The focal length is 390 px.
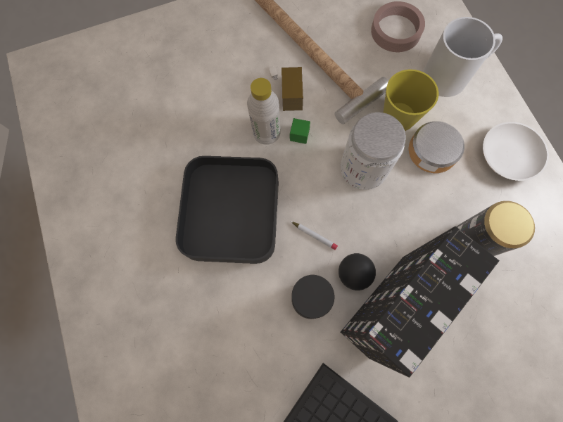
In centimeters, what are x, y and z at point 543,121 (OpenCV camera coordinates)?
(98.3, -33.7, 146.3)

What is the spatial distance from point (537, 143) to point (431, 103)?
7.98 inches

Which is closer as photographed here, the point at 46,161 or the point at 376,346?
the point at 376,346

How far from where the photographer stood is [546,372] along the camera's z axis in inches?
22.87

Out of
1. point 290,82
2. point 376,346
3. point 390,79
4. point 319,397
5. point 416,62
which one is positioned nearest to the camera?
point 376,346

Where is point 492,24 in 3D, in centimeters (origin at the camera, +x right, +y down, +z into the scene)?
(86.1, -76.0, 158.7)

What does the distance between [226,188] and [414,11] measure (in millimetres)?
487

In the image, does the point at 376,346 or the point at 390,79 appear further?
the point at 390,79

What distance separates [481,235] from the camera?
54.0 cm

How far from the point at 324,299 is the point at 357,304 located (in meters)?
0.095

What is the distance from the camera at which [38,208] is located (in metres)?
0.672

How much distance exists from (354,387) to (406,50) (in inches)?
23.67

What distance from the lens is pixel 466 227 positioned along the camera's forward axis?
0.582 metres

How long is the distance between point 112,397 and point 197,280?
20.9 cm

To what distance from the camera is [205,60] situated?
74.6 centimetres

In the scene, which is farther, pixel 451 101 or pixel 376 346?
pixel 451 101

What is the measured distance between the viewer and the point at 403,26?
756 millimetres

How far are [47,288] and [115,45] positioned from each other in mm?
952

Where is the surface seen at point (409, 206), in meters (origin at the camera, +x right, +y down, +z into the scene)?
(0.215, -0.008, 0.657)

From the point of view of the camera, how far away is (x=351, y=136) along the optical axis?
22.44 inches

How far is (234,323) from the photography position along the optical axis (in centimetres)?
61.2

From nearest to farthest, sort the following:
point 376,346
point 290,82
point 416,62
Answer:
1. point 376,346
2. point 290,82
3. point 416,62

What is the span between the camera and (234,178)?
675 mm
